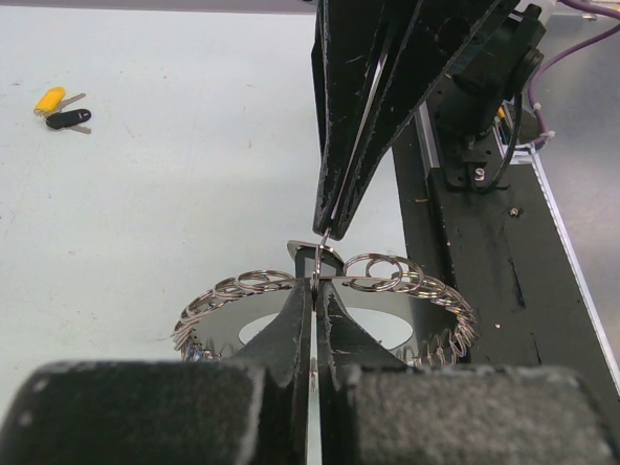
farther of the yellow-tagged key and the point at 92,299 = The yellow-tagged key.
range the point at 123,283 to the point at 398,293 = 11.9 inches.
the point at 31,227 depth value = 16.2 inches.
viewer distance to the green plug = Can't see any green plug.
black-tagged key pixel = 69,118
